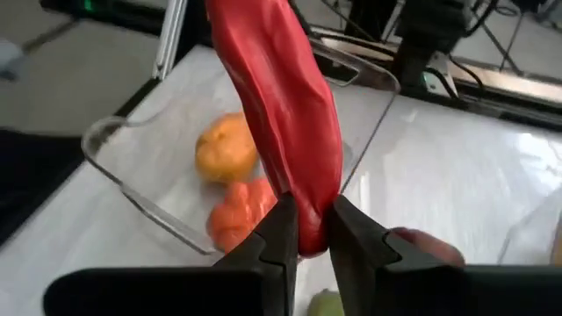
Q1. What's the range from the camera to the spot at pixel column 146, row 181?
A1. I'd say 292 millimetres.

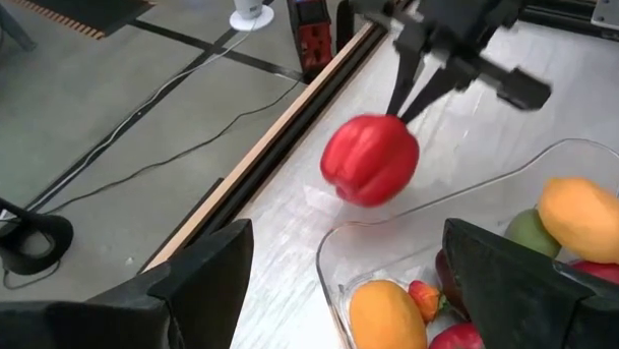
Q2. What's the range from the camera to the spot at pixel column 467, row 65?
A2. I'd say 264 millimetres.

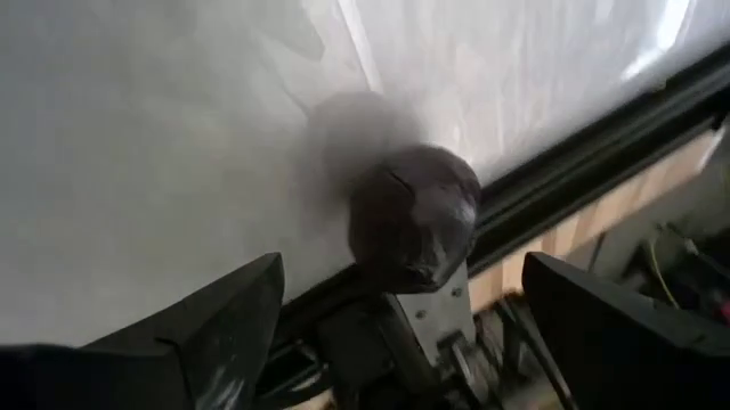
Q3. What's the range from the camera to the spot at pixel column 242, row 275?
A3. I'd say 89 millimetres.

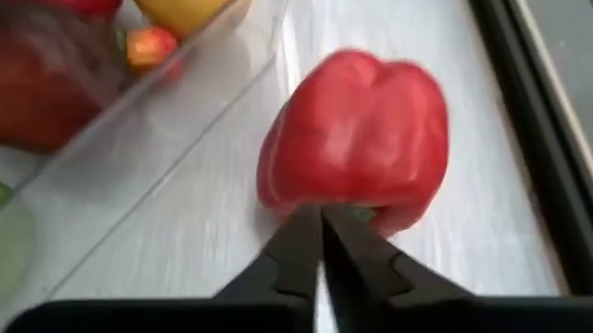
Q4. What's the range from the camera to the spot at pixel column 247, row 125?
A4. I'd say 217 millimetres.

